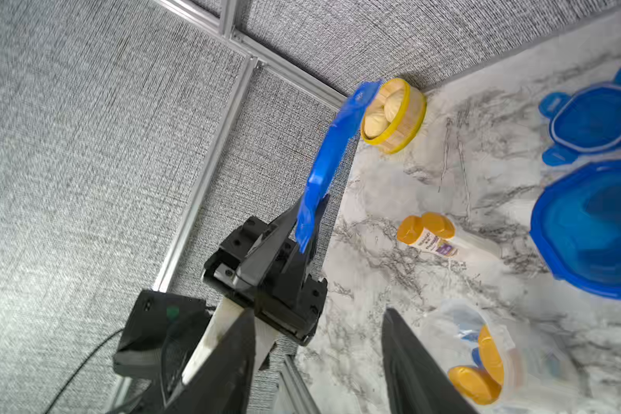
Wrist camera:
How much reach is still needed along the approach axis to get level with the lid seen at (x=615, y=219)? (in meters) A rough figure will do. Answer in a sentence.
In the gripper's forward direction, the gap from the tips to the lid seen at (x=615, y=219) measures 0.08 meters.
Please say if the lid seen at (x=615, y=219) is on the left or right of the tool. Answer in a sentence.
The side of the gripper that the lid seen at (x=615, y=219) is on is the right.
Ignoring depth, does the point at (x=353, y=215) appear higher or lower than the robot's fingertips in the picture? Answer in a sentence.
In the picture, the point at (x=353, y=215) appears higher than the robot's fingertips.
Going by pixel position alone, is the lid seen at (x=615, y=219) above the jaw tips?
Yes.
